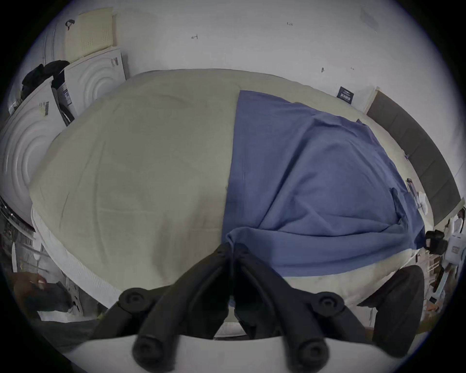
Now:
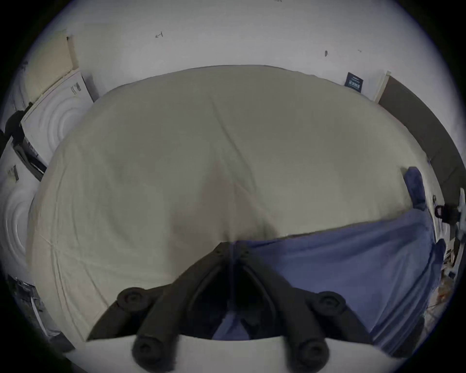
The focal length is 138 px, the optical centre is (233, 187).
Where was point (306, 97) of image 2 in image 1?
[296, 95]
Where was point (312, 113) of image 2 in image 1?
[297, 101]
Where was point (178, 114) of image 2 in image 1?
[222, 88]
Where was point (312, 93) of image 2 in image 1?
[302, 94]
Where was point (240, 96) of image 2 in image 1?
[256, 87]
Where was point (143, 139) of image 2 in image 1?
[203, 93]
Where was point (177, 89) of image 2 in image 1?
[214, 78]
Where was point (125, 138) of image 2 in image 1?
[188, 92]
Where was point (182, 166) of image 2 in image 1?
[231, 103]
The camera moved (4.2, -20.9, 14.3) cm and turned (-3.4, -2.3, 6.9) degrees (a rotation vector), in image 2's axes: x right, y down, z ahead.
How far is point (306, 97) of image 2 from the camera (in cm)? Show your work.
Match in image 1: (296, 95)
Lens distortion: too large to triangulate
Depth by eye ≈ 28.7 cm
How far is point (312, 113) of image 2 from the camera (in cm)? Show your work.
Match in image 1: (297, 101)
Lens distortion: too large to triangulate
Depth by eye ≈ 23.6 cm
